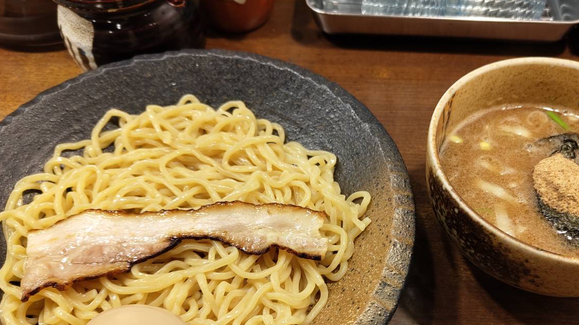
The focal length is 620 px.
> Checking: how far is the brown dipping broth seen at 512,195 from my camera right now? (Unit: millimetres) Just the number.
296
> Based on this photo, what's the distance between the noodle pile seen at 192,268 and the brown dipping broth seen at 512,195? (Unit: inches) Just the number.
6.2
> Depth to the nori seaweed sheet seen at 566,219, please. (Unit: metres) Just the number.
0.283
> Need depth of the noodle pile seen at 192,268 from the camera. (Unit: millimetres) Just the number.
297
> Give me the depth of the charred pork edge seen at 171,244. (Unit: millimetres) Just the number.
293
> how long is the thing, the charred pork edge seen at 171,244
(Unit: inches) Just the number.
5.8
